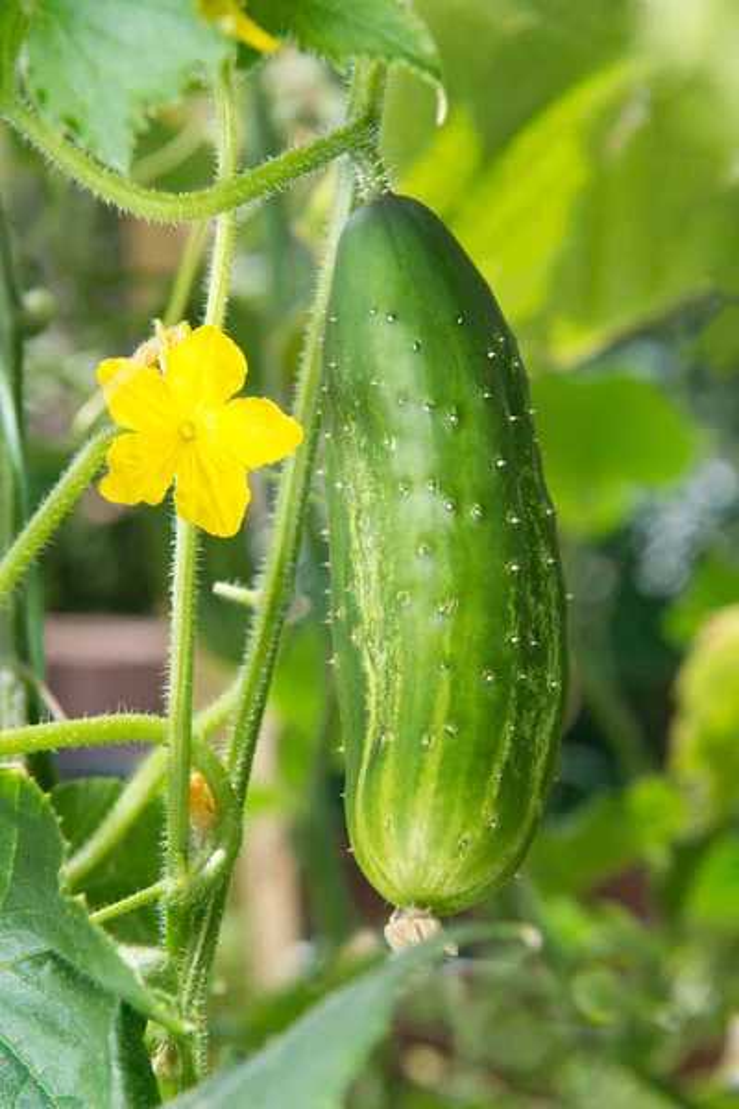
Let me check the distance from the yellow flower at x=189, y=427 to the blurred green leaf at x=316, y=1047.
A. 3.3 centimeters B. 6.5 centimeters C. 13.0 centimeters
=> C.
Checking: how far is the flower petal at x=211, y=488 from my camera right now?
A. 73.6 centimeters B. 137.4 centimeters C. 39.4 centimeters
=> C.
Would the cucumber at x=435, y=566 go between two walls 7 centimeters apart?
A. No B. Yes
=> B.
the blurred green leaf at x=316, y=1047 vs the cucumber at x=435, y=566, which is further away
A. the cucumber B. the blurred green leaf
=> A.
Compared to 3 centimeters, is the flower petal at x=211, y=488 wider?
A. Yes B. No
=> B.
